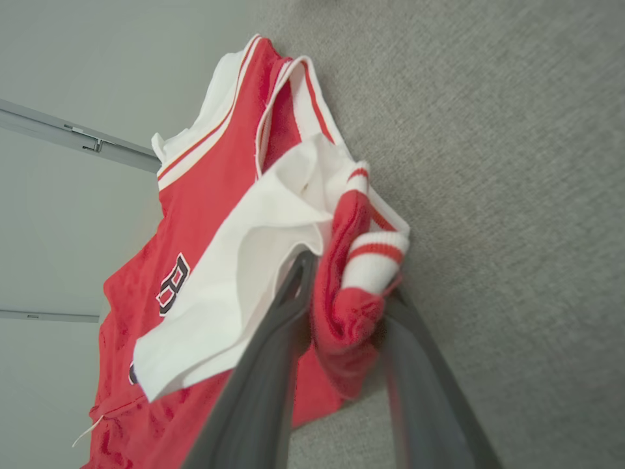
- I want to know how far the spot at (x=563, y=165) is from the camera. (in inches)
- It's roughly 3 inches from the lens.
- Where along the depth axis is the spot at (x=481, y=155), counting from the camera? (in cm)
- Its depth is about 10 centimeters.
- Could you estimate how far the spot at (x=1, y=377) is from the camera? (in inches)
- Close to 42 inches.
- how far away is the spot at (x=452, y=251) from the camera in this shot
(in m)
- Estimated at 0.10 meters.
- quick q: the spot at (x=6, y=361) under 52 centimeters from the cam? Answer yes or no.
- No
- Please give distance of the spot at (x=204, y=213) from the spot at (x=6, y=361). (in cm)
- I'd say 140 centimeters.
